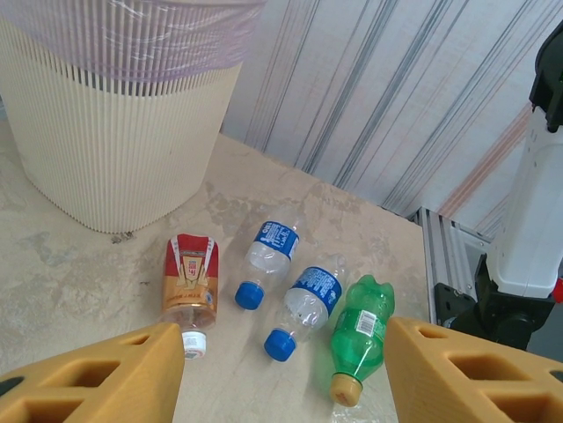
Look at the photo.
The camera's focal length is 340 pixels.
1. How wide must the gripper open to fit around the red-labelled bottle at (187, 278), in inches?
2.2 in
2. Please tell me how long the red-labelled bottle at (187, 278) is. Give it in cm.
12.9 cm
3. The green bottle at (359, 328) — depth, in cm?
37.7 cm
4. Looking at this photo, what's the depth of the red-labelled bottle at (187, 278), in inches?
13.8 in
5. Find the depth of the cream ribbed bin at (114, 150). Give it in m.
0.329 m
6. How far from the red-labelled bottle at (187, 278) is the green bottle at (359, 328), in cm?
19.3 cm
